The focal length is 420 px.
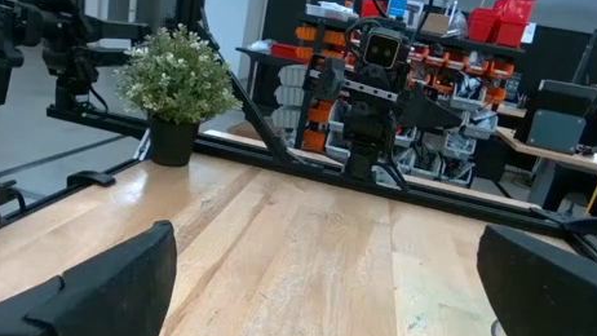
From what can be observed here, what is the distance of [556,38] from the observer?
4497 mm

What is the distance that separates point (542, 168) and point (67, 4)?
8.184 feet

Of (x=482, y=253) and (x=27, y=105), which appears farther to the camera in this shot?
(x=27, y=105)

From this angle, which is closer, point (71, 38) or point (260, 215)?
point (260, 215)

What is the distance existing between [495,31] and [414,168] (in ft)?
2.587

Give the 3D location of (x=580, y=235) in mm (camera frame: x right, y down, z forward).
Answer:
(470, 113, 701)

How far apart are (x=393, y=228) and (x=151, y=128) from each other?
422 mm

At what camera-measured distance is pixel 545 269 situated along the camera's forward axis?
0.081 metres

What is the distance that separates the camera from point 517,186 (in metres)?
3.596

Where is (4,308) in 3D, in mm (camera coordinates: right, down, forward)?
(-44, 21, 61)

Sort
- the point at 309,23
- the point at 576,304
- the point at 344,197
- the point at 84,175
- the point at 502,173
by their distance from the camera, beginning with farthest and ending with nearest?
the point at 502,173, the point at 309,23, the point at 344,197, the point at 84,175, the point at 576,304

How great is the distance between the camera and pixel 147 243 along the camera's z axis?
89 mm

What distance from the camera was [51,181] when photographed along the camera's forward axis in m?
2.596

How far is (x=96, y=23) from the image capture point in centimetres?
81.2

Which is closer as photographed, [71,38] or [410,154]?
[71,38]

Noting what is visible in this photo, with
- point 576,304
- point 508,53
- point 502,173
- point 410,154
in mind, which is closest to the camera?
point 576,304

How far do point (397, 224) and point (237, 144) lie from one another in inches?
14.01

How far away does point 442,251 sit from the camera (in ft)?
1.931

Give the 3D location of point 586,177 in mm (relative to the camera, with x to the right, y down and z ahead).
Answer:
(1549, 52, 2270)

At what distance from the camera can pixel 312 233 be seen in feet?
1.849

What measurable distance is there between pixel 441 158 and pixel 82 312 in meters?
2.314

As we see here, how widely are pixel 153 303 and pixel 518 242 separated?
0.080 meters

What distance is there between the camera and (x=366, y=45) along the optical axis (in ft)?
1.982
